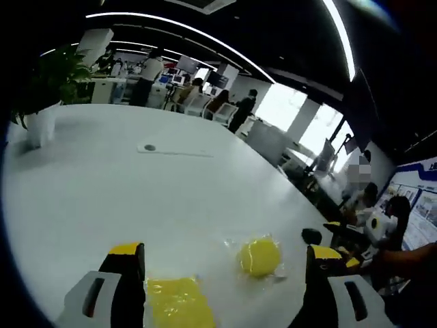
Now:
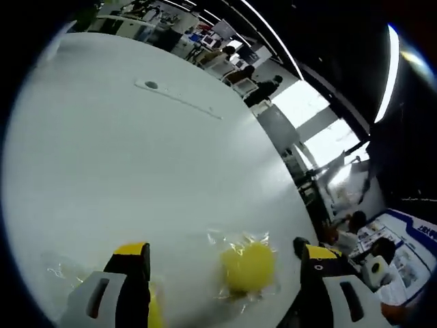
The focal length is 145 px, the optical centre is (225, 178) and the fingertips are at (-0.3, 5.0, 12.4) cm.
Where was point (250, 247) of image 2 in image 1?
[255, 244]
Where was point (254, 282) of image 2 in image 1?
[266, 268]
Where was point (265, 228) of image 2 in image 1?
[271, 228]
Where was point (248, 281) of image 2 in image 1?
[261, 268]
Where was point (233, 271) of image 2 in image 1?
[246, 263]
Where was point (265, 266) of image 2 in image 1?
[272, 254]
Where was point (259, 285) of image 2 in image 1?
[271, 269]
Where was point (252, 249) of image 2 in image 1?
[257, 245]
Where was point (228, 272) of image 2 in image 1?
[242, 265]
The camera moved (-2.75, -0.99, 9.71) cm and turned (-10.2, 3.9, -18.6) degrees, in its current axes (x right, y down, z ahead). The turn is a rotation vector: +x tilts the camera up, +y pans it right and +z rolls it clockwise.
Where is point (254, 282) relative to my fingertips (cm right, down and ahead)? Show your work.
Same point in image 1: (266, 268)
Lens distortion: too large to triangulate
Estimated depth ≈ 14.7 cm
Right of the camera ≈ 3.6 cm
Down from the camera ≈ 13.3 cm
Offset = (right, down, depth) − fingertips = (3.6, 13.3, 14.7) − (-0.3, 5.0, 12.4) = (3.9, 8.3, 2.3) cm
Between the fingers? no
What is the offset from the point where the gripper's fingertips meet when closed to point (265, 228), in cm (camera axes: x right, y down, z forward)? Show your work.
Same point in image 1: (271, 228)
Lens distortion: small
With the camera's turn undone = (271, 228) rotated by (10.2, -3.9, 18.6) degrees = (245, 210)
Disparity in x = 245 − 265 = -20 px
Pixels from centre = 245 − 225 = 20 px
Depth = (focal length × move right − pixels from centre × move ahead) ÷ disparity = (145 × (-2.75) − 20 × 9.71) ÷ (-20) = (-398.75 − 194.2) ÷ (-20) = -592.95 ÷ (-20) = 29.6 cm
Right of the camera ≈ 8.6 cm
Down from the camera ≈ 11.0 cm
Offset = (right, down, depth) − fingertips = (8.6, 11.0, 29.6) − (-0.3, 5.0, 12.4) = (8.9, 6.0, 17.2) cm
Between the fingers? no
